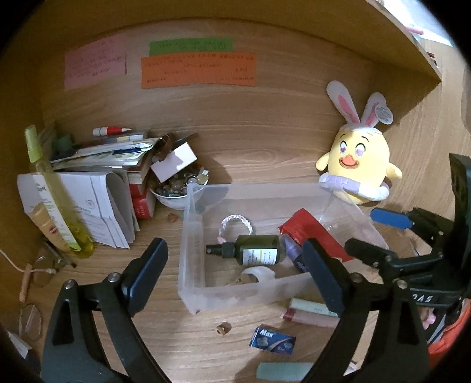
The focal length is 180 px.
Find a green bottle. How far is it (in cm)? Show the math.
Position in the image: (250, 250)
Edge pixels: (205, 251), (283, 250)
Apparent size = √((283 - 205)² + (251 - 250)²) = 78 px
Actual size ≈ 9.8 cm
Depth = focal length · actual size / apparent size = 180 · 9.8 / 78 = 22.6 cm
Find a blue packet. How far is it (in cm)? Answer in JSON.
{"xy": [270, 341], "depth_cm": 14.4}
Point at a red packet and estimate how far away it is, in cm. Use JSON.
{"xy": [301, 226], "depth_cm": 26.3}
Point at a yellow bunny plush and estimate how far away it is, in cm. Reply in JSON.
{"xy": [357, 160], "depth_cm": 29.8}
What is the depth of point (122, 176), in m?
0.22
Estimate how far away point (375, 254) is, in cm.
11.2
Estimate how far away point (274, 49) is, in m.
0.26
